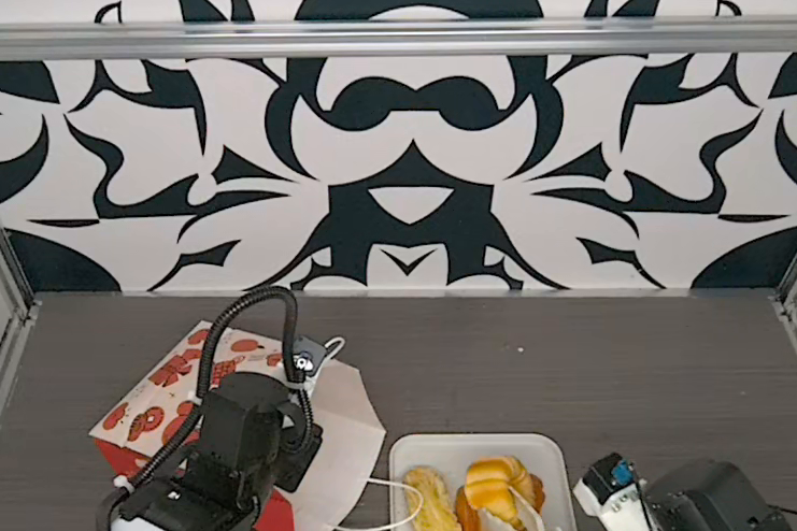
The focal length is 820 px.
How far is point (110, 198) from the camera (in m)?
1.147
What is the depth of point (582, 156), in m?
1.102
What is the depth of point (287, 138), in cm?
107.9
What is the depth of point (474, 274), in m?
1.254
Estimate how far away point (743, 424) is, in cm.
111.9
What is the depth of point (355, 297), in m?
1.249
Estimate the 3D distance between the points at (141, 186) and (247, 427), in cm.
63.4
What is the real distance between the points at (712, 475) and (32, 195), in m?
0.967
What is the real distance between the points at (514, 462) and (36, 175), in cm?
75.1
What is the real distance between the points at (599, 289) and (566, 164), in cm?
23.8
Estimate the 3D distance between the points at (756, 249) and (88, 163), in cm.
96.4
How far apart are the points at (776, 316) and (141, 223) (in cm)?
95.2
